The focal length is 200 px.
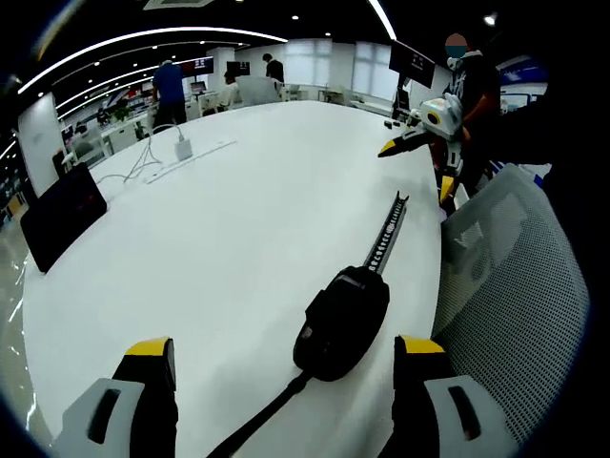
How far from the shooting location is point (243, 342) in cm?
16.6

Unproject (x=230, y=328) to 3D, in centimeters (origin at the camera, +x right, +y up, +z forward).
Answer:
(-6.1, -8.3, 17.4)

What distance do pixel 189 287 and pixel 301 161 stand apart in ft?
1.188

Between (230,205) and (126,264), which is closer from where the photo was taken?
(126,264)

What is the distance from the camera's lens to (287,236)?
26.6 cm

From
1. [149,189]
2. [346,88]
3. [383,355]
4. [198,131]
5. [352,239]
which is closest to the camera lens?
[383,355]

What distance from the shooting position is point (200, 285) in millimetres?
204

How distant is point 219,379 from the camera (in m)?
0.138

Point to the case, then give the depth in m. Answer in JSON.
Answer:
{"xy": [343, 320], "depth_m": 0.109}

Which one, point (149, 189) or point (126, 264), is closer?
point (126, 264)

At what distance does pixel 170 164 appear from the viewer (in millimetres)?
436

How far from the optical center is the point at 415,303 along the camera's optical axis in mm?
199

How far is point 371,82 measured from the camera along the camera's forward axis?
3.153 meters

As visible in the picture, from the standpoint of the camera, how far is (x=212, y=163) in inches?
16.77

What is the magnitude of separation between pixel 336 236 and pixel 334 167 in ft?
0.753

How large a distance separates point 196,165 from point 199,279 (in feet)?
1.086

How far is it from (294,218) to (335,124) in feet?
2.377

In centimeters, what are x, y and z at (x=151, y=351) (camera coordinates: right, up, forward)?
(-6.6, -5.1, 6.6)
